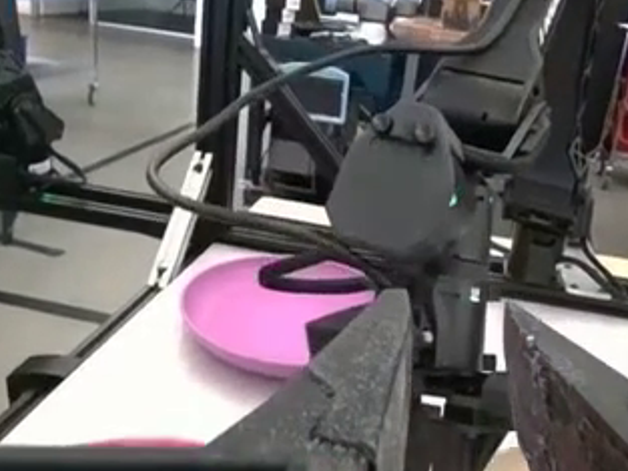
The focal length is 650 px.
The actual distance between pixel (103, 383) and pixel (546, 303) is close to 43.2 cm.
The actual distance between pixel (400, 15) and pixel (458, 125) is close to 251.1 cm.
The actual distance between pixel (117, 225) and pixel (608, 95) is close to 375.8 cm.
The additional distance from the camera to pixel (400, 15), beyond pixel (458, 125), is 233.5 cm.
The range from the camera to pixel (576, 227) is 65.3 cm.
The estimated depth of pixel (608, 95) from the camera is 380.0 cm.
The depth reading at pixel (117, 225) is 76.3 cm.
